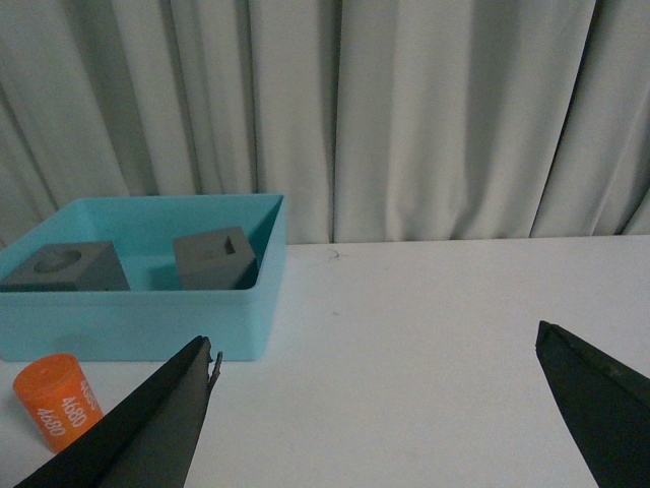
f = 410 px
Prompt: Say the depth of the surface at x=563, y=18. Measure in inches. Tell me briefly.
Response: From where the picture was taken, the surface at x=563, y=18 is about 18.8 inches away.

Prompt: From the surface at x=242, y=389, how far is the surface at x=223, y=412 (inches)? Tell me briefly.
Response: The distance of the surface at x=242, y=389 from the surface at x=223, y=412 is about 1.2 inches.

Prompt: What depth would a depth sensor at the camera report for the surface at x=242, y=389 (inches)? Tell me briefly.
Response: From the viewpoint of this photo, the surface at x=242, y=389 is 16.4 inches away.

